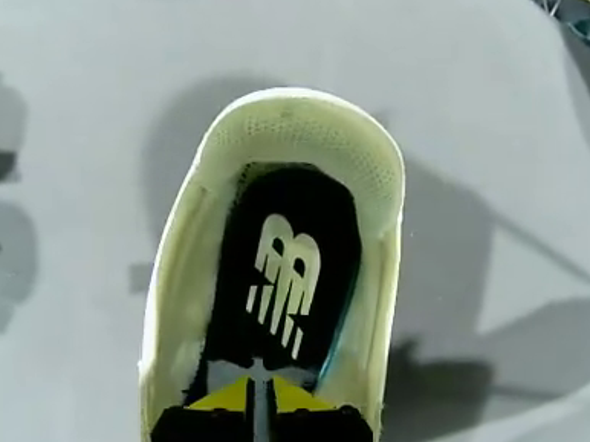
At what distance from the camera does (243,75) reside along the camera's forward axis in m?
0.17

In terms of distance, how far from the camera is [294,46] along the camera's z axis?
179 mm

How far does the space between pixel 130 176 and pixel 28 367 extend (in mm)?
161

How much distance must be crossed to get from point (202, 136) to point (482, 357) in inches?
9.34

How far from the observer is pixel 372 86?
183 millimetres

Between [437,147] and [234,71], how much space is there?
0.430ft

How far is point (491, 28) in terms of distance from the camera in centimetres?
19.5

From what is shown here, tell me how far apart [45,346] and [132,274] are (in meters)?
0.09

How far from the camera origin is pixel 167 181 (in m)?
0.17

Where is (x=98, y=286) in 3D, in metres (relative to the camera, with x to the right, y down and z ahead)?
(-0.116, 0.036, 0.164)

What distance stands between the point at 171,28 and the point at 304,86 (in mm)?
95

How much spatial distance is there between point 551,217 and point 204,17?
0.29m

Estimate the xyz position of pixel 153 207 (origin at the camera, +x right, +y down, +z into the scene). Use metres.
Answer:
(-0.078, -0.009, 0.169)

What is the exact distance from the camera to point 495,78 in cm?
19.4

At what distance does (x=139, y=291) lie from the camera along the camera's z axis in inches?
6.59

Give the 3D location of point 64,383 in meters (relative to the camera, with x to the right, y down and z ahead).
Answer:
(-0.157, 0.106, 0.159)

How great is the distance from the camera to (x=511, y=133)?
19.5 cm

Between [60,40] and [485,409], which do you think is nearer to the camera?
[60,40]

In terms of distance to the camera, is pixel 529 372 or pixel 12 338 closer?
pixel 12 338

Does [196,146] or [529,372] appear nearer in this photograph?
[196,146]

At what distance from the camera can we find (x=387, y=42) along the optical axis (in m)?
0.18
